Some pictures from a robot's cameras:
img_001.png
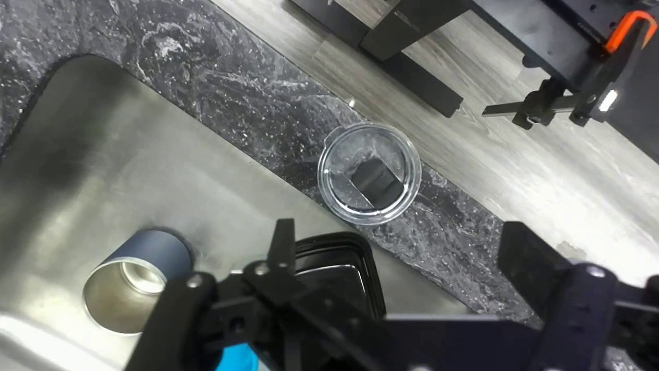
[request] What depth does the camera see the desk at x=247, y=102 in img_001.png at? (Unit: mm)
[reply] approximately 316 mm
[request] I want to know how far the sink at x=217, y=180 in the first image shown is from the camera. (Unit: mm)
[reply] approximately 472 mm
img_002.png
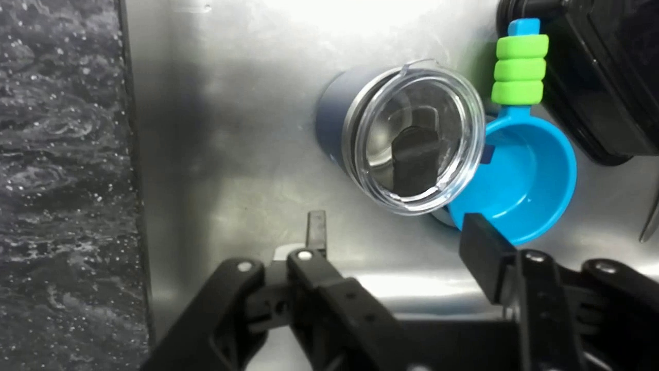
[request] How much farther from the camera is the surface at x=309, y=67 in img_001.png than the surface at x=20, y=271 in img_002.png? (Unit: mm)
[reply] 938 mm
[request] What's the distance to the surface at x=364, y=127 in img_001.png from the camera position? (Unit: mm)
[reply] approximately 315 mm
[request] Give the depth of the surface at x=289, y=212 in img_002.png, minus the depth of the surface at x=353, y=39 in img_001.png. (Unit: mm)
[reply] -731 mm
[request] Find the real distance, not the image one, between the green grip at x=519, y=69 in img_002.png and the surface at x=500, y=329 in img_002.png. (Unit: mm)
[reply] approximately 257 mm
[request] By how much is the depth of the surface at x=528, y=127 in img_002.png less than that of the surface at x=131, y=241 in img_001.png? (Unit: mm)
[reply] 129 mm
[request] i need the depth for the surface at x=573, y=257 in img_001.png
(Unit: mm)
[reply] approximately 1309 mm
